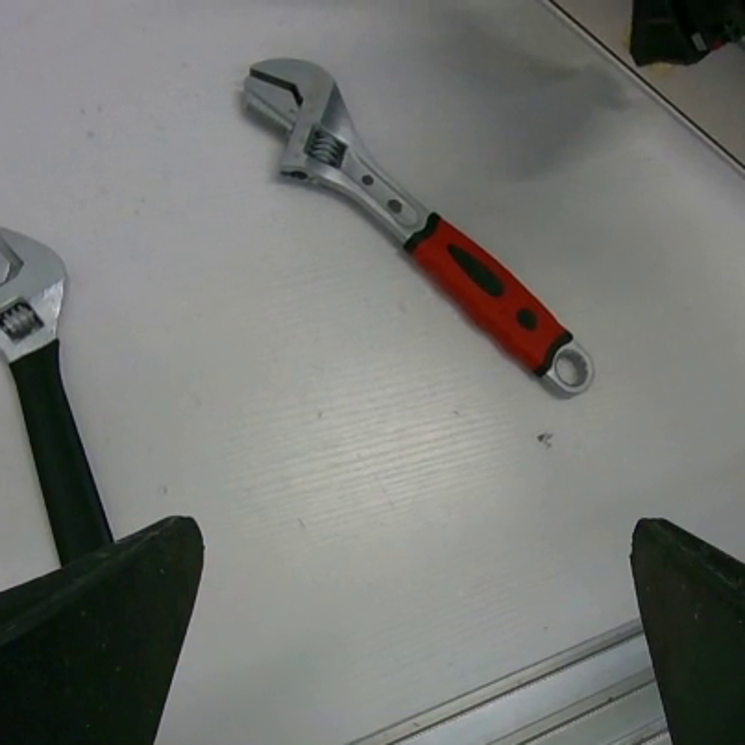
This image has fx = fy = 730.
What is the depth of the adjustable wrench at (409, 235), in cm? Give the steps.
Actual size ~ 24.4 cm
Opposite edges: (252, 67), (559, 395)
Size in pixels = sqrt((559 - 252)**2 + (395 - 67)**2) = 449 px
Depth = focal length * actual size / size in pixels = 730 * 24.4 / 449 = 39.7 cm
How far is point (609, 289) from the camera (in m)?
0.442
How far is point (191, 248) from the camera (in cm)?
36.6
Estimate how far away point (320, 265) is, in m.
0.387
